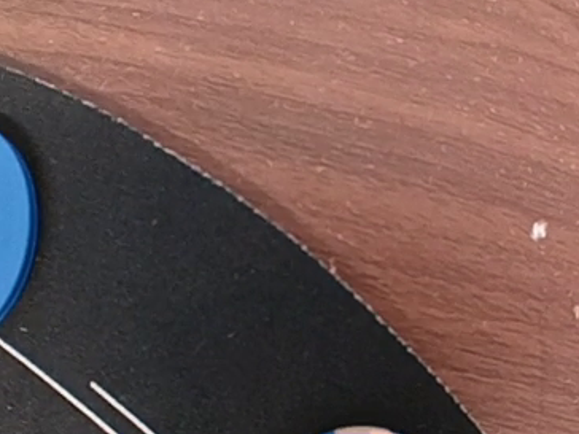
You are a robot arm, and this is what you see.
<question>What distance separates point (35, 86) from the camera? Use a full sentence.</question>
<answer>The camera is separated from point (35, 86) by 4 inches.</answer>
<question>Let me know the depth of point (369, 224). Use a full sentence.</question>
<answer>In camera coordinates, point (369, 224) has a depth of 4 inches.</answer>
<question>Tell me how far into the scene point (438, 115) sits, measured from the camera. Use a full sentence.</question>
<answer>The camera sees point (438, 115) at a depth of 4 inches.</answer>
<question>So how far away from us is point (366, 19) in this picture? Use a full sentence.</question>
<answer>The camera sees point (366, 19) at a depth of 5 inches.</answer>
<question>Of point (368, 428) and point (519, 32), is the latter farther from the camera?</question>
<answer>yes</answer>
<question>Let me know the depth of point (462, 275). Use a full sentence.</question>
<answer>Point (462, 275) sits 4 inches from the camera.</answer>
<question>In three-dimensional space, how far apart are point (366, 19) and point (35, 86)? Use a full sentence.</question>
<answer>A straight line from point (366, 19) to point (35, 86) would be 3 inches long.</answer>
